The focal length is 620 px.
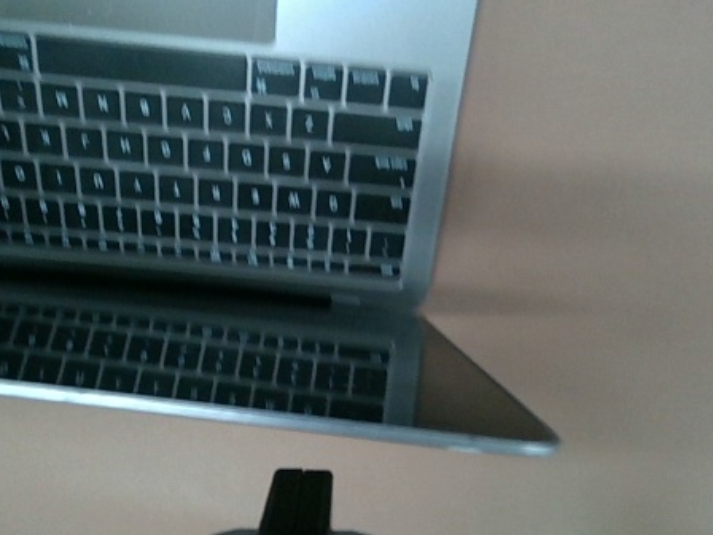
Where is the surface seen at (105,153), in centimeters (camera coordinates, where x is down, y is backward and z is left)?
(-5.4, -28.9, 11.8)

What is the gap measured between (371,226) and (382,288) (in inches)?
1.36

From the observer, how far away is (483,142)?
297 millimetres

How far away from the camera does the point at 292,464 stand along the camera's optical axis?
1.219 feet

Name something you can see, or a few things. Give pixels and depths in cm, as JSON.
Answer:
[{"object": "dark screen", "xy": [120, 344], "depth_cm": 26.1}]

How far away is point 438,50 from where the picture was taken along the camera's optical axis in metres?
0.272

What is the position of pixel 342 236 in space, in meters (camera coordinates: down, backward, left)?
(-0.015, -0.306, 0.007)

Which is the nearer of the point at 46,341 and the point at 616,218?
the point at 46,341

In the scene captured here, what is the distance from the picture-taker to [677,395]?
354 mm

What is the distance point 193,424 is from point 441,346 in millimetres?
158

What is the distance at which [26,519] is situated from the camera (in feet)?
1.279

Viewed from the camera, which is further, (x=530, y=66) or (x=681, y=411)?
(x=681, y=411)

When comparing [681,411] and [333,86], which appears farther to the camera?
[681,411]

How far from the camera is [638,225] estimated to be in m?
0.313

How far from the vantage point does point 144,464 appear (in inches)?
14.63

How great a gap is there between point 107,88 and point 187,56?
40 mm

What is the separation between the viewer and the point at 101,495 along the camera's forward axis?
382mm

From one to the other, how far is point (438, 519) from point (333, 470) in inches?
3.08
